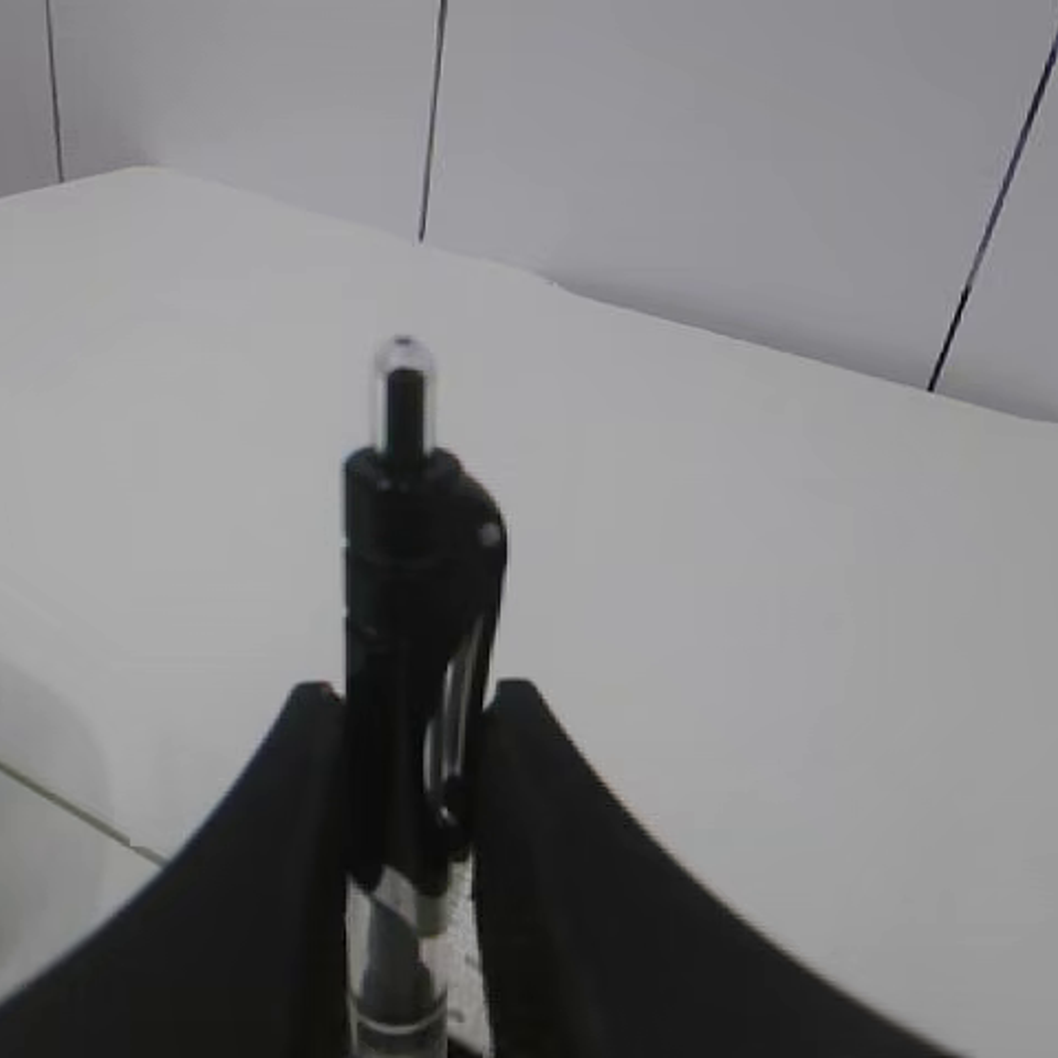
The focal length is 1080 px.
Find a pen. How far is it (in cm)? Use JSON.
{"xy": [424, 530], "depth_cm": 10.1}
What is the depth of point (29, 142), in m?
1.071
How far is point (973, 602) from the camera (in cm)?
49.8
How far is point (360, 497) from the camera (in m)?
0.104
